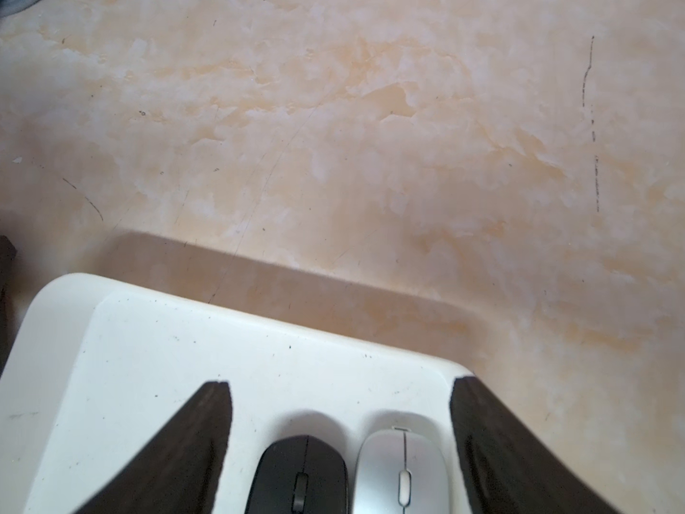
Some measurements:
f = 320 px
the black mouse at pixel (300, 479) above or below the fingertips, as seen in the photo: below
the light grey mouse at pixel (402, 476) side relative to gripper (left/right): right
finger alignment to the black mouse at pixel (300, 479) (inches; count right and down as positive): -1, +4
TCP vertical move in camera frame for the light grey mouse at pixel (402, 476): down
